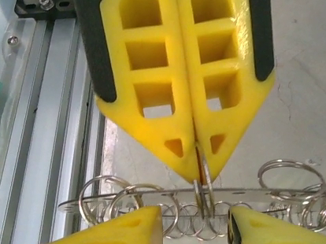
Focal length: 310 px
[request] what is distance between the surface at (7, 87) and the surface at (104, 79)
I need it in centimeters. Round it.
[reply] Around 24 centimeters.
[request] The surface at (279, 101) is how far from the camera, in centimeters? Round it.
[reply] 25 centimeters from the camera.
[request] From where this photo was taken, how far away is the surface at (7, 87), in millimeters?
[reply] It's roughly 291 millimeters from the lens.
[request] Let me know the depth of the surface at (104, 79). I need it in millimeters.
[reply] That's 84 millimeters.
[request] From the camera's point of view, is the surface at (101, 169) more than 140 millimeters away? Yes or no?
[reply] yes
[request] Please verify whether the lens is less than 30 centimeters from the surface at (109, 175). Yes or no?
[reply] yes
